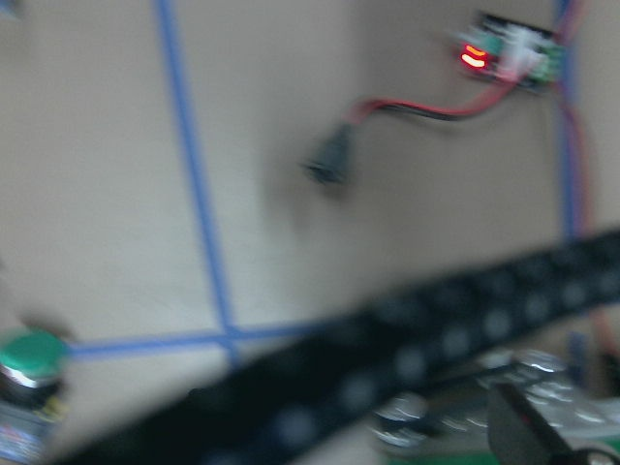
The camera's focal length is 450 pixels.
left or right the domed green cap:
Left.
